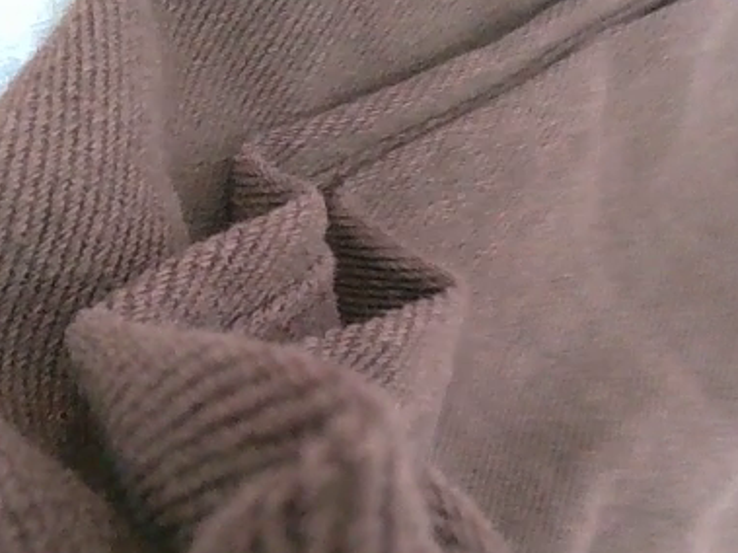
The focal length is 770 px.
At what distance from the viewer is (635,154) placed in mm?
163

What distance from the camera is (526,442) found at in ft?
0.466

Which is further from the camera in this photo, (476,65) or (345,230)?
(476,65)

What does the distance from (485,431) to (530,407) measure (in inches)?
0.55

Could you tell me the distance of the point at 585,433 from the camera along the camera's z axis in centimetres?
15.2

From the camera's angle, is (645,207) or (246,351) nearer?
(246,351)

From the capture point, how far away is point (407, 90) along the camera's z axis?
0.394 ft

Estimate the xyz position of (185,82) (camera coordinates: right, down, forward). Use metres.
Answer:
(-0.024, -0.025, 0.100)

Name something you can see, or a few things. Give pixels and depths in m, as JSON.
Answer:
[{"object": "ribbed brown cloth", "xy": [629, 337], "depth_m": 0.162}]

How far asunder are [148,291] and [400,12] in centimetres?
6.3

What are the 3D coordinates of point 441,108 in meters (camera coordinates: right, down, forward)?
(0.011, -0.027, 0.125)

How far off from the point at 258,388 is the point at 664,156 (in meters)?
0.132

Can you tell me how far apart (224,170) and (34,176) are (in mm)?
27

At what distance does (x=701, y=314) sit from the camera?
17.4cm

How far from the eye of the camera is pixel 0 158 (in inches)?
3.21

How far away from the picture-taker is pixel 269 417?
63mm

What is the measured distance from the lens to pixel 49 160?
8.3cm
